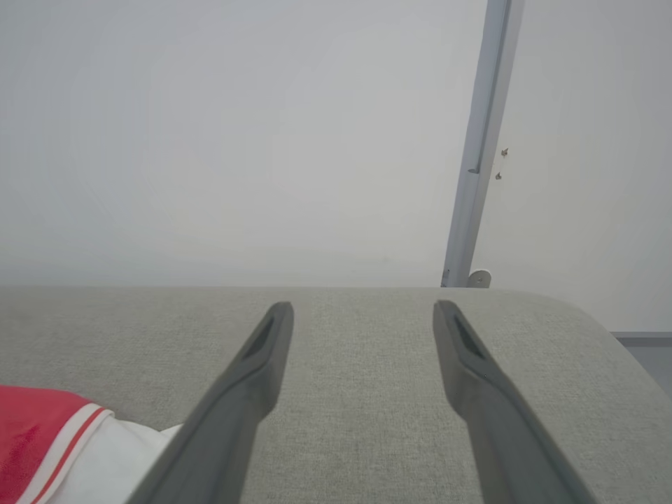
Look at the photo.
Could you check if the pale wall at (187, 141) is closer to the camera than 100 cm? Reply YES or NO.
YES
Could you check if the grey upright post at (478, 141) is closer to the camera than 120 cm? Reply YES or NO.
YES
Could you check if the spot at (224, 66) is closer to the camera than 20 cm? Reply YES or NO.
NO
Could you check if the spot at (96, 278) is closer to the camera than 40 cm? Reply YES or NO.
NO
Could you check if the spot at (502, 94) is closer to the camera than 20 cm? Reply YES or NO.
NO
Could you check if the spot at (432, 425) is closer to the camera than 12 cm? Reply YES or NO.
NO
